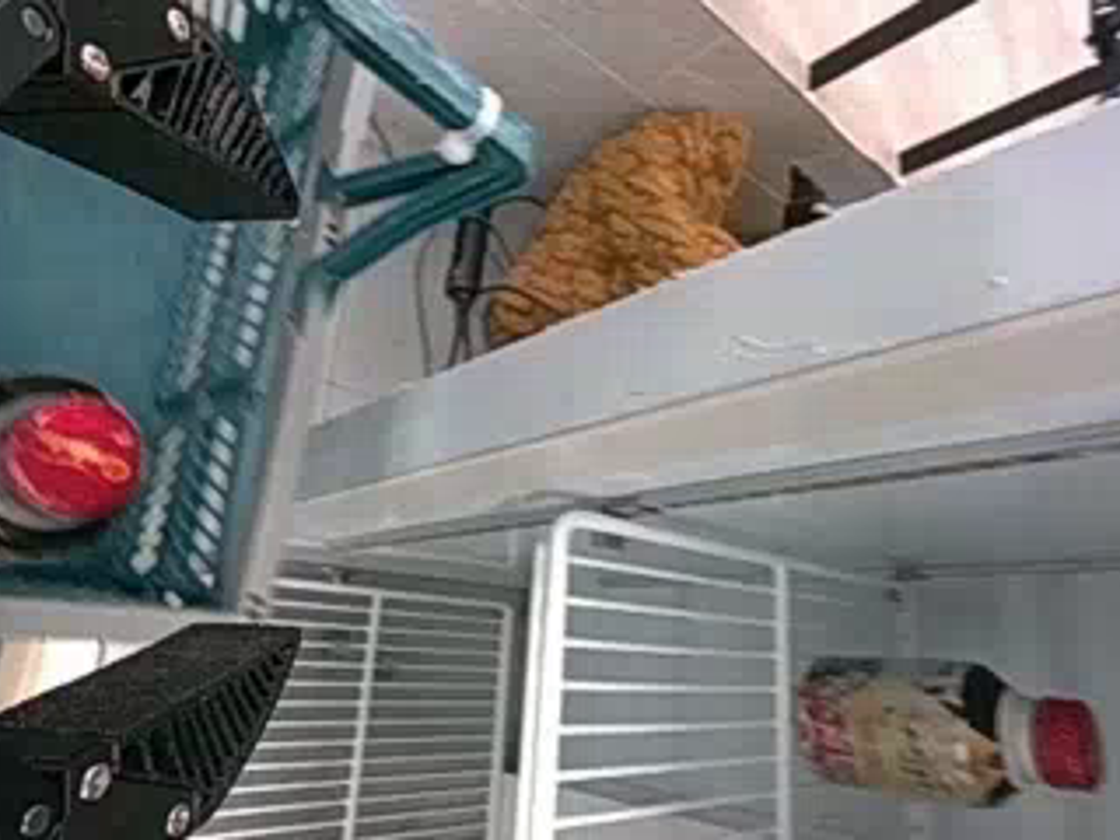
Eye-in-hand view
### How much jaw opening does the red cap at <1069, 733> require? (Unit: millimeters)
27 millimeters

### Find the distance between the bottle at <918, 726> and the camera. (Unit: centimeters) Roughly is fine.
35 centimeters

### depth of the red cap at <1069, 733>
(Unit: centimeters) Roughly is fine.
32 centimeters

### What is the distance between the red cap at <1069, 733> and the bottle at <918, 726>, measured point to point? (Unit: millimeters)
59 millimeters

